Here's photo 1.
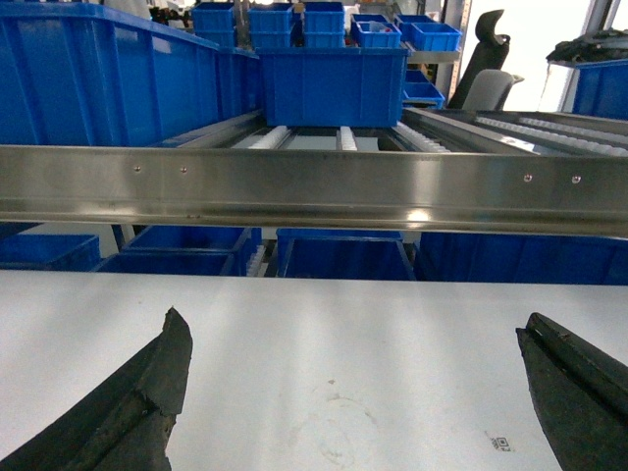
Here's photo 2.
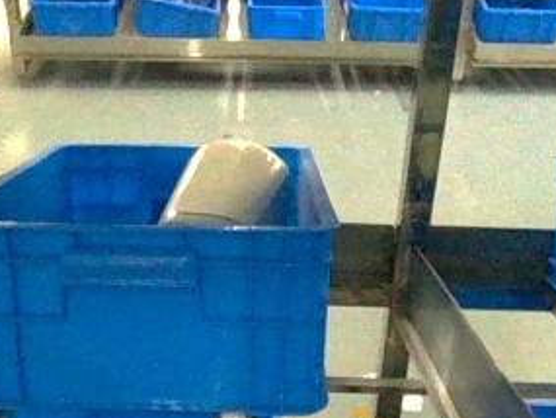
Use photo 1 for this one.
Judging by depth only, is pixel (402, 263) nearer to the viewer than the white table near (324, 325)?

no

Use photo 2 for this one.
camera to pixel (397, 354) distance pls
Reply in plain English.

The camera is 1072 mm from pixel (397, 354).

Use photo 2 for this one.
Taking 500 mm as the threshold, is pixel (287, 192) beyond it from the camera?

yes

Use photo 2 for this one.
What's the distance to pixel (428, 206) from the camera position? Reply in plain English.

About 992 mm from the camera.

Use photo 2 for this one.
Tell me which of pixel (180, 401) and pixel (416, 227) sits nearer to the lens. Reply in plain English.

Pixel (180, 401) is in front.

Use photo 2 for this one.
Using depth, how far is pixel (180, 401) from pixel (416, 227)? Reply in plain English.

Roughly 456 mm.

